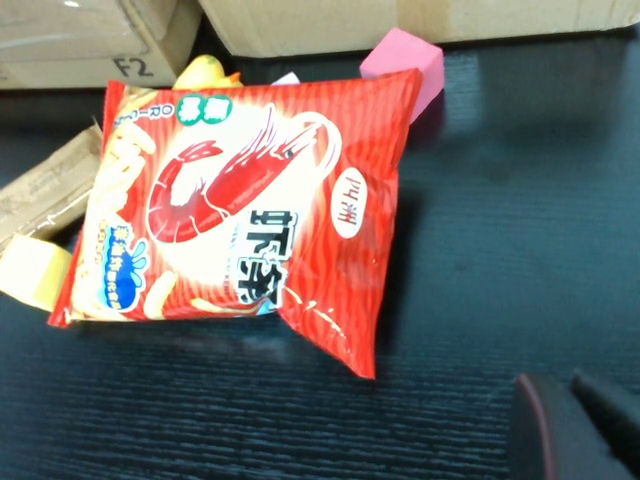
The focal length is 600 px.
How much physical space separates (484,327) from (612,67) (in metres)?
0.185

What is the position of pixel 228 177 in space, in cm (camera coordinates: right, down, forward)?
(-4.7, -3.9, 31.4)

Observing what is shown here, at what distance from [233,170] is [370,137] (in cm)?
7.3

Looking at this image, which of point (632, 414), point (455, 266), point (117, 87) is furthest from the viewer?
point (117, 87)

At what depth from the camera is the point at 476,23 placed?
0.392 metres

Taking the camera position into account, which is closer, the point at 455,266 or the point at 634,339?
the point at 634,339

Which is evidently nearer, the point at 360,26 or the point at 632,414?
the point at 632,414

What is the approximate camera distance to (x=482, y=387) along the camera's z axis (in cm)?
31.1

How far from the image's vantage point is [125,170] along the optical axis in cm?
34.7

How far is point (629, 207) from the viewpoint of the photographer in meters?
0.333

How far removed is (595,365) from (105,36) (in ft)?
1.152

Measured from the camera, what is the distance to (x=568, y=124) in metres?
0.364

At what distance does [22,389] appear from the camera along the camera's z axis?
378mm

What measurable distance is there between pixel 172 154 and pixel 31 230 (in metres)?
0.143

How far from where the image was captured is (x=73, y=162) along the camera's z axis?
42.5cm

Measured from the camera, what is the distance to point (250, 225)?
303 millimetres

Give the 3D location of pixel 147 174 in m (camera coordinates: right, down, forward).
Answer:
(-0.095, -0.044, 0.339)
